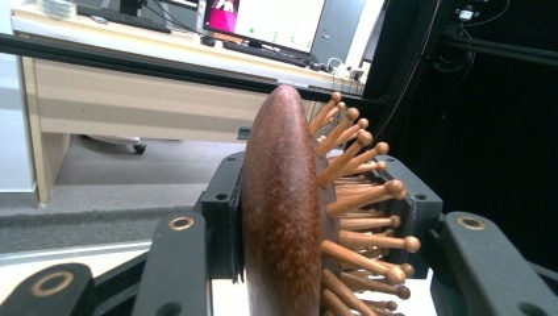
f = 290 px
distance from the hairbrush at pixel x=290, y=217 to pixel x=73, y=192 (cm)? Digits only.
152.1
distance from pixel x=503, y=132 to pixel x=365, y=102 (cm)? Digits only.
51.3
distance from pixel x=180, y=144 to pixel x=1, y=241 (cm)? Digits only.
106.2
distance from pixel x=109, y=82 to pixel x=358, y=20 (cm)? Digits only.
419.0
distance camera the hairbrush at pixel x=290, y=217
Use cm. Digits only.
6.7
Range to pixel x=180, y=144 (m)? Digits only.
1.937
